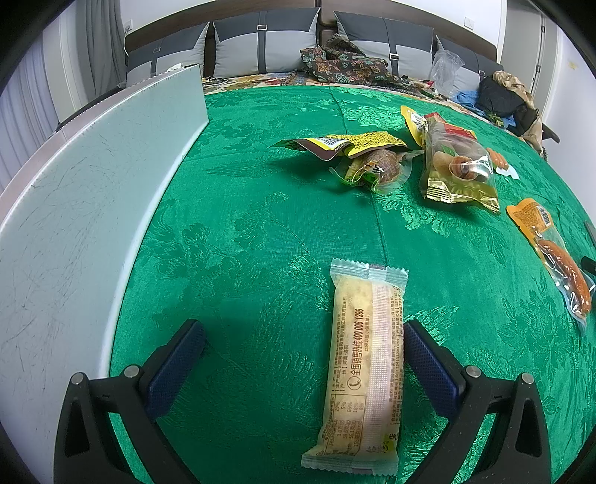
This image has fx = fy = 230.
Estimate the distance between the camera and the spot at (169, 143).
About 18.2 centimetres.
Estimate the distance between the camera and the spot at (138, 162).
About 13.6 centimetres.
Estimate the distance between the camera and the spot at (428, 100).
About 68.4 centimetres.
Estimate the distance between the camera and the spot at (316, 139).
About 15.4 centimetres.
Estimate the distance between the camera and the spot at (314, 300).
About 12.1 centimetres.
